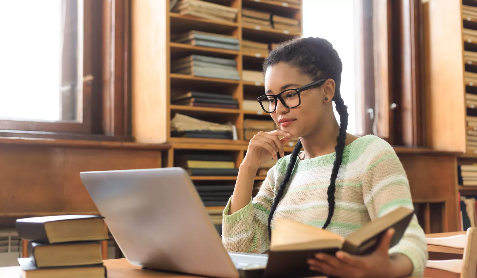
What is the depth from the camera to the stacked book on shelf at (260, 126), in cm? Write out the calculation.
Opposite edges: (243, 127), (276, 127)
Physical size across the view ~ 20.3 cm
Apparent size = 276 - 243 = 33 px
Focal length ~ 480 px
Distance from the camera = focal length * physical size / apparent size = 480 * 20.3 / 33 = 295.3 cm
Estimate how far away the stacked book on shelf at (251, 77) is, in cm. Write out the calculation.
Opposite edges: (241, 75), (263, 77)
Physical size across the view ~ 13.9 cm
Apparent size = sqrt((263 - 241)**2 + (77 - 75)**2) = 22 px
Distance from the camera = focal length * physical size / apparent size = 480 * 13.9 / 22 = 303.3 cm
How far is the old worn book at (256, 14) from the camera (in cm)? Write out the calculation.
Opposite edges: (242, 12), (270, 17)
Physical size across the view ~ 18.9 cm
Apparent size = sqrt((270 - 242)**2 + (17 - 12)**2) = 28 px
Distance from the camera = focal length * physical size / apparent size = 480 * 18.9 / 28 = 324.0 cm
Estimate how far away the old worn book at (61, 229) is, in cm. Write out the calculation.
Opposite edges: (17, 231), (105, 226)
Physical size across the view ~ 15.4 cm
Apparent size = sqrt((105 - 17)**2 + (231 - 226)**2) = 88 px
Distance from the camera = focal length * physical size / apparent size = 480 * 15.4 / 88 = 84.0 cm
